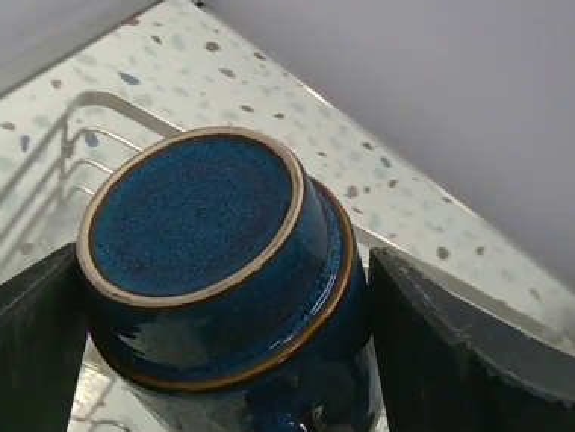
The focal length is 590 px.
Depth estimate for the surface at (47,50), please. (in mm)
515 millimeters
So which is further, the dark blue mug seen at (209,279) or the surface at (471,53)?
the surface at (471,53)
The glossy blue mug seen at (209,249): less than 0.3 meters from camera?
yes
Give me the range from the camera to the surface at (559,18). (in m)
0.58 meters
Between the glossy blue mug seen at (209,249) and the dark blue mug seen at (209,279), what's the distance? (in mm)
7 millimeters
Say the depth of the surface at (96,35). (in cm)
56 centimeters
